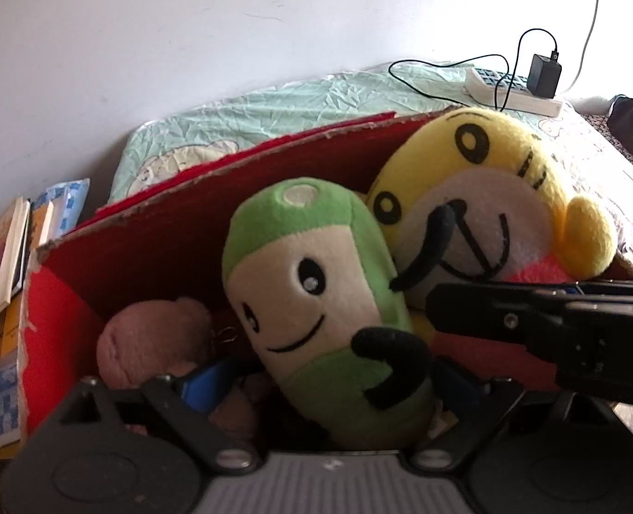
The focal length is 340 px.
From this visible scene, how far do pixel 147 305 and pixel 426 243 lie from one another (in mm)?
139

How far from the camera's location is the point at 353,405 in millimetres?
116

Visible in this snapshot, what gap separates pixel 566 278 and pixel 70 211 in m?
0.565

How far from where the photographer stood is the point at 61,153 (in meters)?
0.466

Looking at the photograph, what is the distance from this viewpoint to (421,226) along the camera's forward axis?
0.148 m

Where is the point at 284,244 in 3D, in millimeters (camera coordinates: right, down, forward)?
(-12, -5, 125)

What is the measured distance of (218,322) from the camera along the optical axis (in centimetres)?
24.6

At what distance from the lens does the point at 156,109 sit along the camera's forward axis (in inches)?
19.23

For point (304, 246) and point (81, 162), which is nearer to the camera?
point (304, 246)

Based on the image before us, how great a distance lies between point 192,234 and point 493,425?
0.179 m

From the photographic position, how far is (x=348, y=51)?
50.6cm

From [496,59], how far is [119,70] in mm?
704

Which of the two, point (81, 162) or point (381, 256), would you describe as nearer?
point (381, 256)

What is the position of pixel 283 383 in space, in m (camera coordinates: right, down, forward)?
(-0.013, 0.048, 0.124)

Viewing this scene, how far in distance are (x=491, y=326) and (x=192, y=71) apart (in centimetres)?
54.9

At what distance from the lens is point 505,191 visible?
129mm

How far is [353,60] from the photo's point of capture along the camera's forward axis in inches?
20.51

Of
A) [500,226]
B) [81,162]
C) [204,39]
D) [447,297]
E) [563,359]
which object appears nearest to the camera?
[563,359]

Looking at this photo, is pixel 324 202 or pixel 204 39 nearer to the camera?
pixel 324 202

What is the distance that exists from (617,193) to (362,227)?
0.433 m

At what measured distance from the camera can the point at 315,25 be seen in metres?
0.456

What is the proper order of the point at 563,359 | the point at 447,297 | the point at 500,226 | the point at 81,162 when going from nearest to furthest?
the point at 563,359, the point at 447,297, the point at 500,226, the point at 81,162

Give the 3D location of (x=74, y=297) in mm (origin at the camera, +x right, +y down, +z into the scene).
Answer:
(-159, 24, 181)
